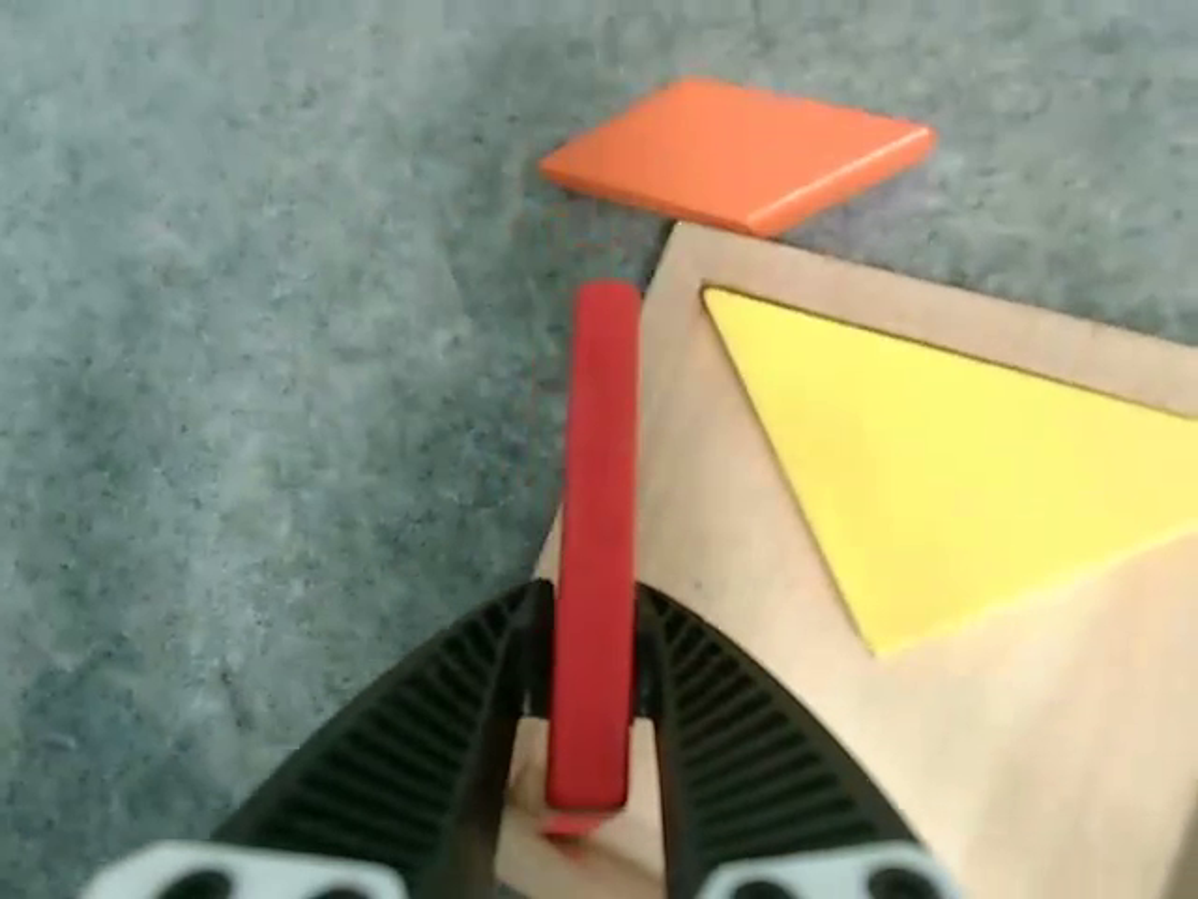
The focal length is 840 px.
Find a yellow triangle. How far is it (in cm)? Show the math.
Pixel: (936, 471)
Endpoints: (884, 652), (964, 358)
Apparent span = sqrt((964 - 884)^2 + (652 - 358)^2) = 305 px
Physical span: about 4.8 cm
Distance = focal length * physical span / apparent span = 840 * 4.8 / 305 = 13.2 cm
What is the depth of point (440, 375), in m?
0.178
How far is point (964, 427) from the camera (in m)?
0.133
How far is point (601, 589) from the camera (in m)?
0.112
